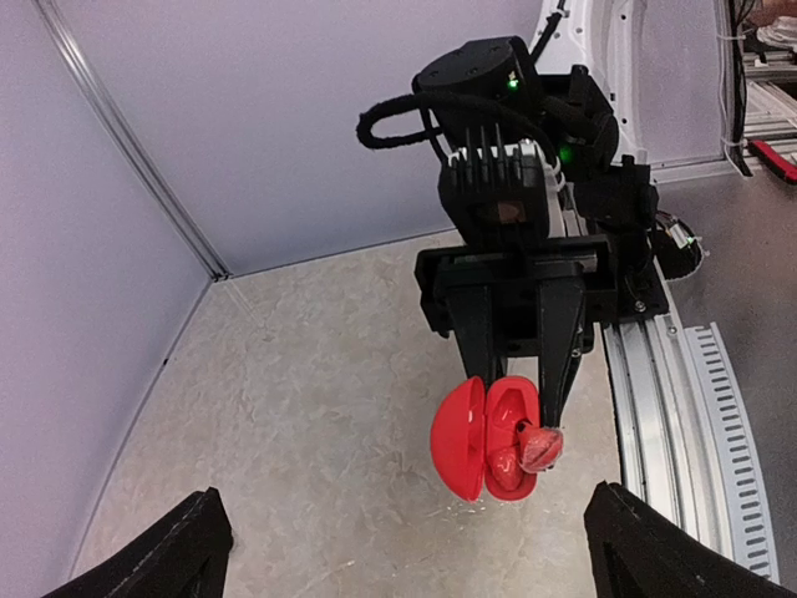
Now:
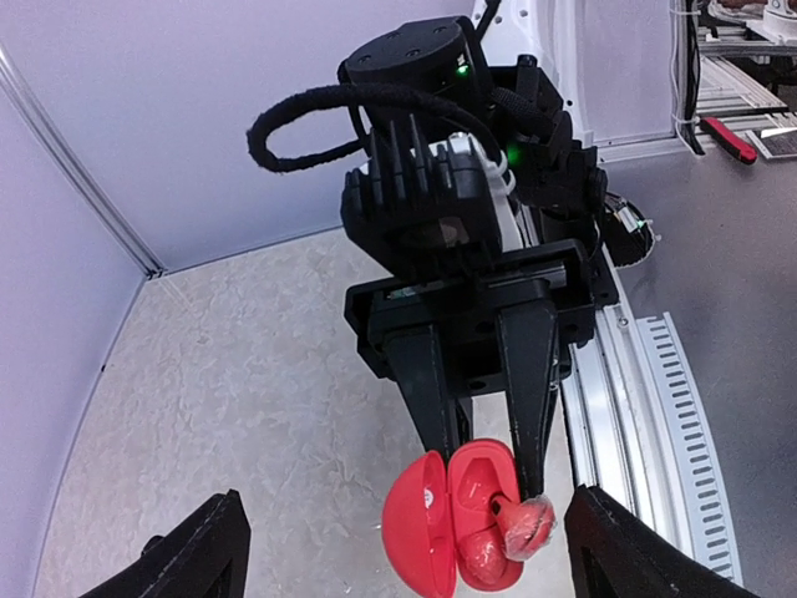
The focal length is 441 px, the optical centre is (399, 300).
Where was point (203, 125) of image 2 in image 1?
[277, 136]
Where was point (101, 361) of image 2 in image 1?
[164, 355]
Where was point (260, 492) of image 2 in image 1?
[318, 479]
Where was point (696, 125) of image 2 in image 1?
[744, 148]
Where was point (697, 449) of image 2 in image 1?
[740, 450]
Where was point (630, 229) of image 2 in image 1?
[681, 245]
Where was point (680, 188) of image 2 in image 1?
[728, 208]
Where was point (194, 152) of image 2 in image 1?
[267, 161]
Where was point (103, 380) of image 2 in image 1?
[165, 372]
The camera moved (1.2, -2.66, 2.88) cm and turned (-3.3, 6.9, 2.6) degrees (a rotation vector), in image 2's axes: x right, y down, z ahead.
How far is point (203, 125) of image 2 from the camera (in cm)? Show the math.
In image 1: (277, 136)
Lens distortion: too large to triangulate
Estimated depth ≈ 60.9 cm
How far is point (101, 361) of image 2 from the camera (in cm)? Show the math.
In image 1: (164, 355)
Lens distortion: too large to triangulate
Estimated depth ≈ 67.3 cm
